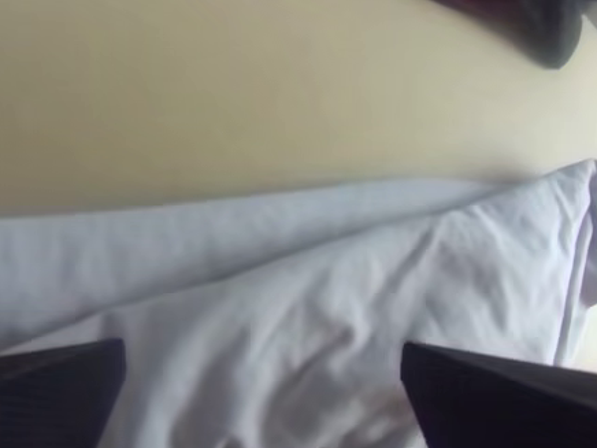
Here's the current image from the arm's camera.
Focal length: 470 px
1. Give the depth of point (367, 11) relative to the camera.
349 millimetres
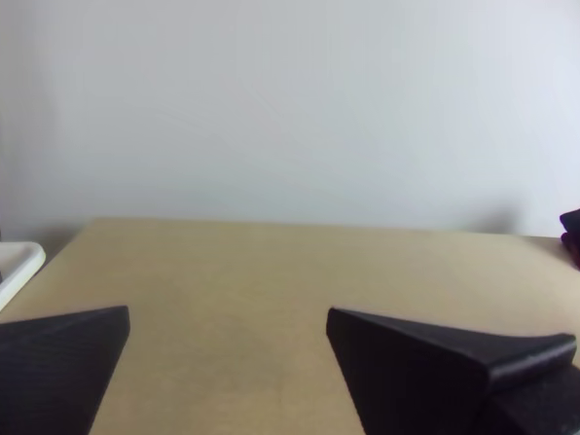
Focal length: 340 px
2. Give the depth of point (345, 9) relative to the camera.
564 millimetres
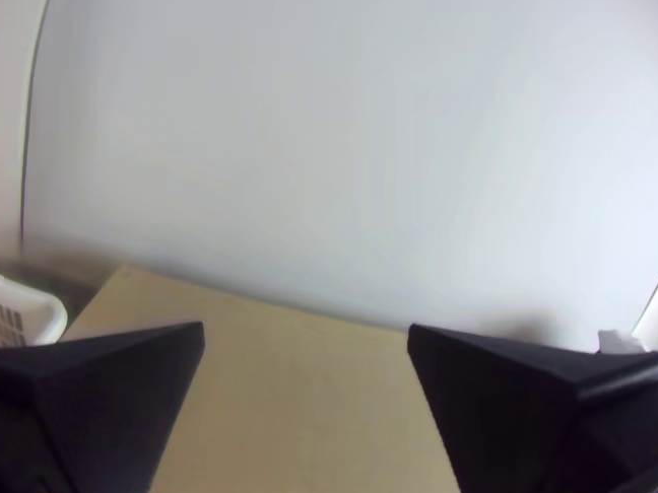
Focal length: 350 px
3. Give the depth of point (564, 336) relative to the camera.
838 millimetres
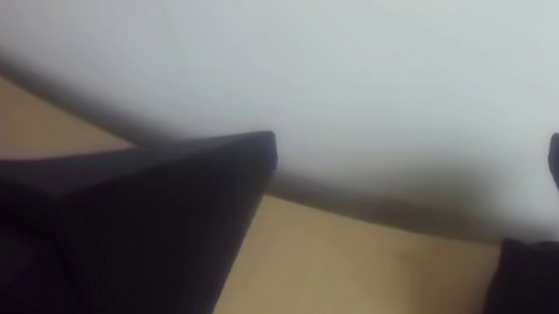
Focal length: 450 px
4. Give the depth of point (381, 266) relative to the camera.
487 millimetres
